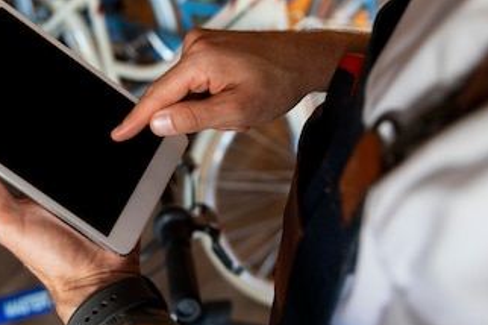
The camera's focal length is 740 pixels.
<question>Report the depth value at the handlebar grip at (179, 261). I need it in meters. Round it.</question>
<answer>0.69 meters.</answer>
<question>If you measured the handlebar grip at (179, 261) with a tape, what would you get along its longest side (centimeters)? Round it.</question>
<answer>11 centimeters.</answer>
